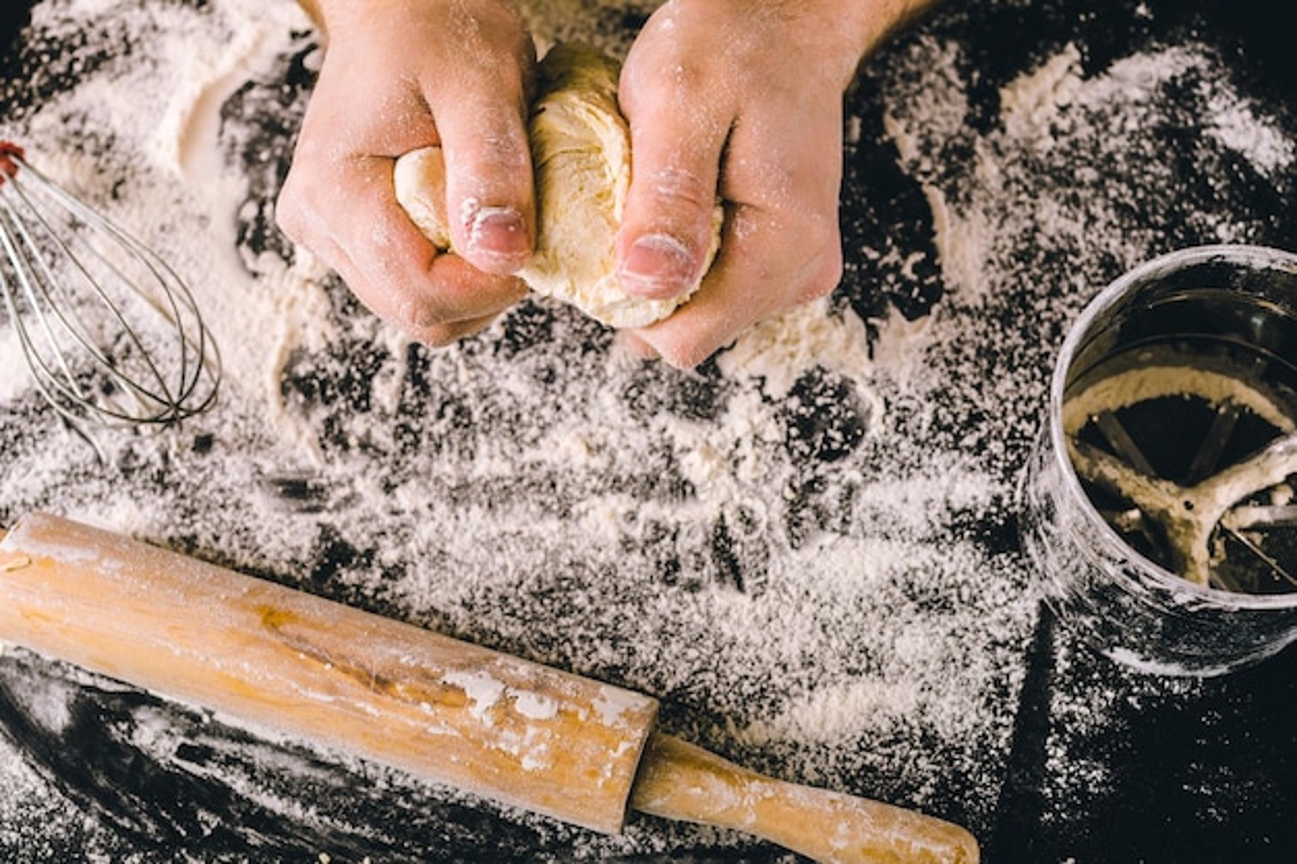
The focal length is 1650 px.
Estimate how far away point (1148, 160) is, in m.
0.585
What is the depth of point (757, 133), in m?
0.494
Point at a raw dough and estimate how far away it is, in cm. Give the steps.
Pixel: (564, 191)
Edge pixels: (539, 67), (618, 324)
Span in the image = √((618 − 539)² + (324 − 67)²) = 269 px
Physical span ≈ 8.0 cm
Distance from the camera = focal length × physical span ÷ span in the image = 1650 × 8.0 ÷ 269 = 49.1 cm
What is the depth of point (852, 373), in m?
0.570
